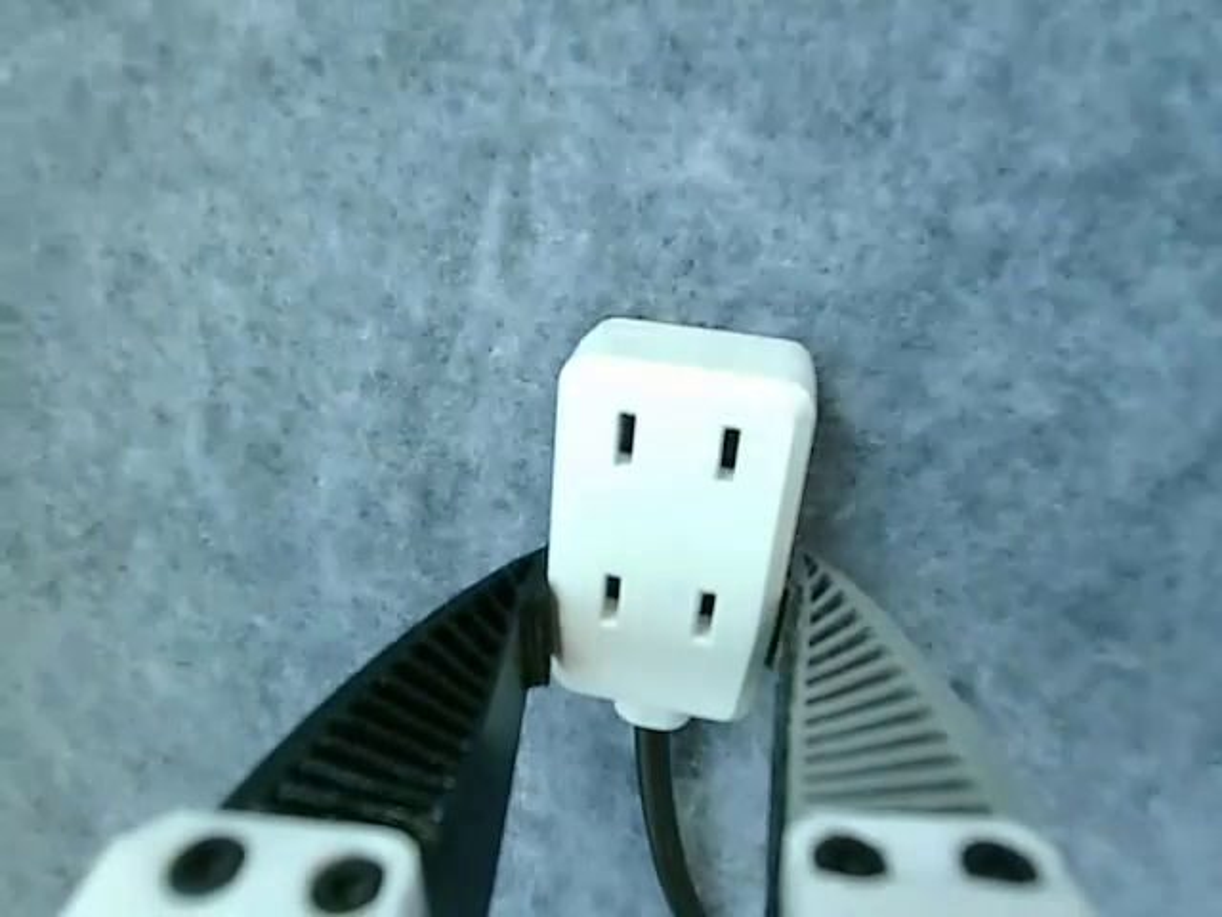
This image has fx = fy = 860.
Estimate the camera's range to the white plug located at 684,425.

9.2 centimeters

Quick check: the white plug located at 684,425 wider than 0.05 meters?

No

